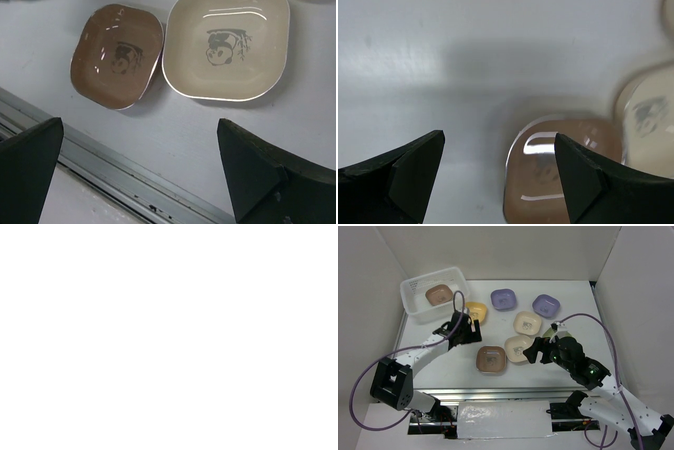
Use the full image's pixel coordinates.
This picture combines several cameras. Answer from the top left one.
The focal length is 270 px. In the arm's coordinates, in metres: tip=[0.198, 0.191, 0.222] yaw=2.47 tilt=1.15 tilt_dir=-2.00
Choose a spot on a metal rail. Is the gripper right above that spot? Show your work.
Metal rail: pixel (129, 183)
Where the gripper would land: (228, 139)
Error right in the image ≈ -0.141 m
Error up in the image ≈ -0.059 m
Image right, in the arm's axes = (cos(yaw), sin(yaw)) = (cos(2.47), sin(2.47)) = (-0.783, 0.622)
Image up, in the arm's axes = (-sin(yaw), cos(yaw)) = (-0.622, -0.783)
Move = error right × image right + error up × image up = -0.141 × (-0.783, 0.622) + (-0.059) × (-0.622, -0.783) = (0.147, -0.042) m
Target = tip + move = (0.198, 0.191) + (0.147, -0.042) = (0.345, 0.149) m
Distance to move = √(0.147² + (-0.042)²) = 0.153 m
Lined up (within 0.02 m)? 0.153 ≥ 0.02, so no
